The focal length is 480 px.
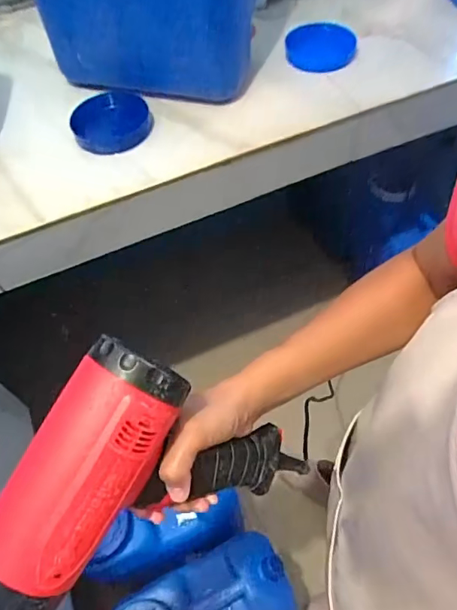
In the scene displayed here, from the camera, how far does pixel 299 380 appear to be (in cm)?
39.7

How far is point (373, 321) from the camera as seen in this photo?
40.3 cm

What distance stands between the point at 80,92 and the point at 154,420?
0.719m

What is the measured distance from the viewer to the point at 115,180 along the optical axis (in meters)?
0.681

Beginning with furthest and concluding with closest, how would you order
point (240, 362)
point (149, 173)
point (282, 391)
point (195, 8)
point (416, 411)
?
1. point (240, 362)
2. point (195, 8)
3. point (149, 173)
4. point (282, 391)
5. point (416, 411)

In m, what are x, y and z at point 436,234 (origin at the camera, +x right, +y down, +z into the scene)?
(0.178, -0.060, 0.409)

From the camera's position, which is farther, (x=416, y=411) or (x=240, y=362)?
(x=240, y=362)

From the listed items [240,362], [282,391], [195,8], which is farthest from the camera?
[240,362]

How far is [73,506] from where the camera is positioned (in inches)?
10.96

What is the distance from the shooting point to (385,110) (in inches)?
31.02

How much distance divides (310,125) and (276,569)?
86.7 cm

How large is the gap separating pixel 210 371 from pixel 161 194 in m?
0.910

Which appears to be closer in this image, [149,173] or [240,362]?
[149,173]

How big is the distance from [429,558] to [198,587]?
0.681 meters

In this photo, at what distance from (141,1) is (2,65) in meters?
0.322

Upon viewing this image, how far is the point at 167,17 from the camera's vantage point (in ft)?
2.532

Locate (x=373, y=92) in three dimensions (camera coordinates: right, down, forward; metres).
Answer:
(0.323, -0.474, 1.070)

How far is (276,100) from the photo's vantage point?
940 mm

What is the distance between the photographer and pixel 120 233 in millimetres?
738

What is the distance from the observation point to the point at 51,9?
722mm

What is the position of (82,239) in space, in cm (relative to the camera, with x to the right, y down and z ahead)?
(-21.6, -9.8, 71.3)

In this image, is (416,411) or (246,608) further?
(246,608)

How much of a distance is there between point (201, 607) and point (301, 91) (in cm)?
97.5
